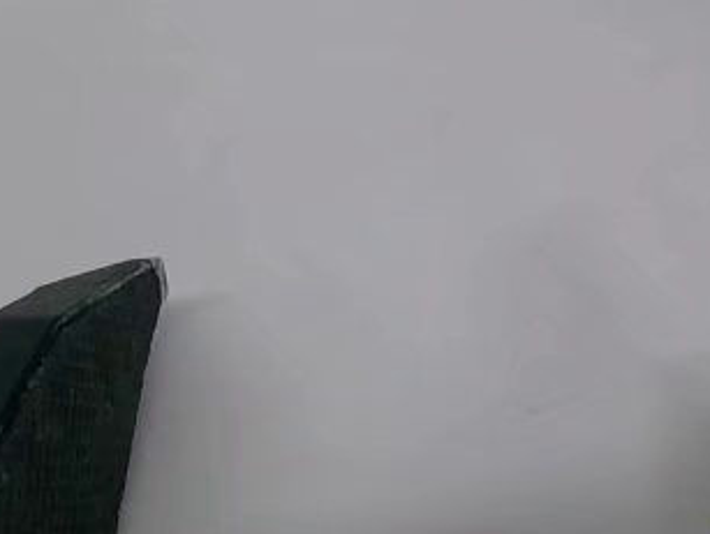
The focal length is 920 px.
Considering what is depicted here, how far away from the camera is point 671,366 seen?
12.6cm

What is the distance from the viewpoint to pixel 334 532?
99mm

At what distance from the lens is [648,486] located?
0.11 meters

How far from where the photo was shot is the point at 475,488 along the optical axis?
107mm

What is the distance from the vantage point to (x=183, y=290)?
0.12m

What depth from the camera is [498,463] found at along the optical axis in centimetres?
11.0

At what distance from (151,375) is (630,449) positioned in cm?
5.9

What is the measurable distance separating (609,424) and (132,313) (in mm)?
63

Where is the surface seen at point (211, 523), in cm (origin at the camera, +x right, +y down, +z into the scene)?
(-1.5, 2.6, 9.6)

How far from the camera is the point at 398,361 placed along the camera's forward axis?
117 millimetres

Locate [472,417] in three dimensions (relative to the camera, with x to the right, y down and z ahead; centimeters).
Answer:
(1.5, 1.8, 11.4)

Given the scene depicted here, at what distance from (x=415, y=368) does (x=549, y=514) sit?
0.02 metres

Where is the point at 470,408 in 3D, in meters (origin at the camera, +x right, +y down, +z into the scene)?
(0.014, 0.017, 0.115)

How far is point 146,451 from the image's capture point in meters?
0.10

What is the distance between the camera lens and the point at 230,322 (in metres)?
0.11

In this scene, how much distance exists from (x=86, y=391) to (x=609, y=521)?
0.06 meters
